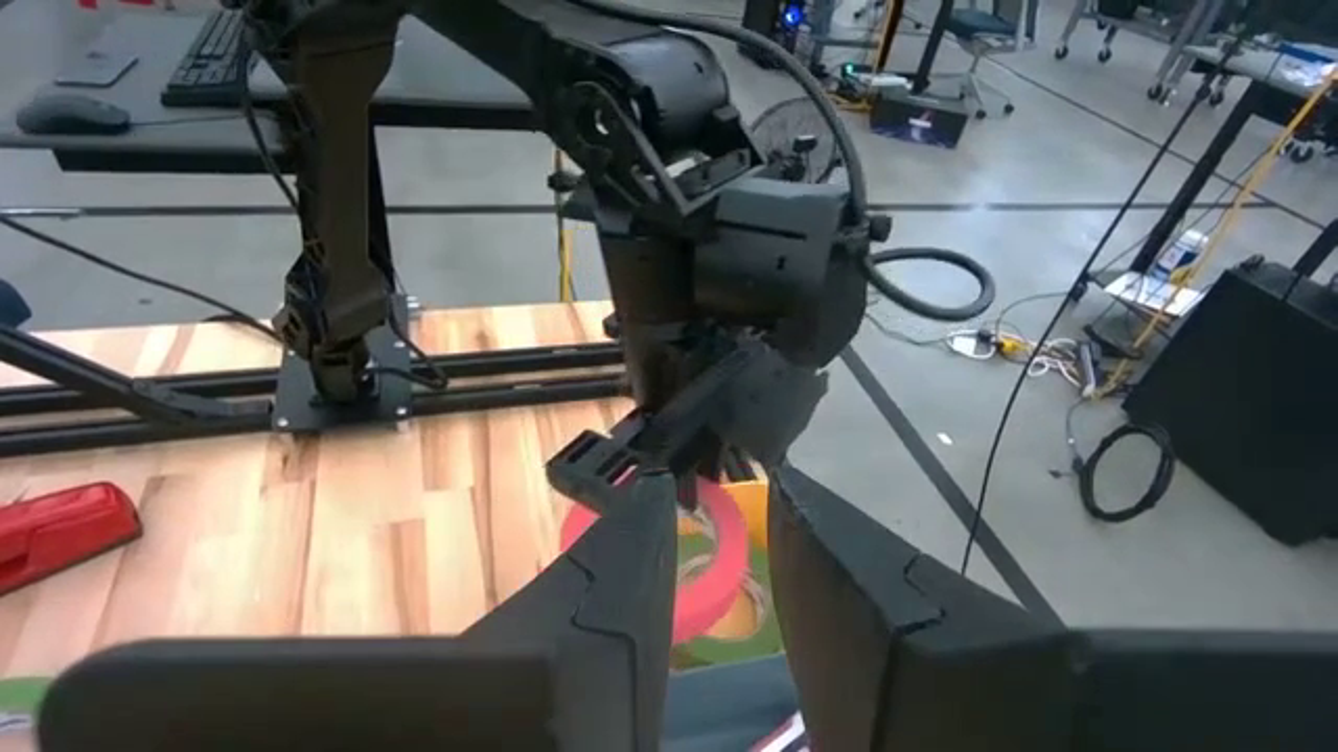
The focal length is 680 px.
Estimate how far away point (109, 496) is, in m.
0.533
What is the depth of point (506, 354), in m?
0.763
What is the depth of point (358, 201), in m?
0.521
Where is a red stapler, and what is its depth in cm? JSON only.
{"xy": [67, 525], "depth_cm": 51.2}
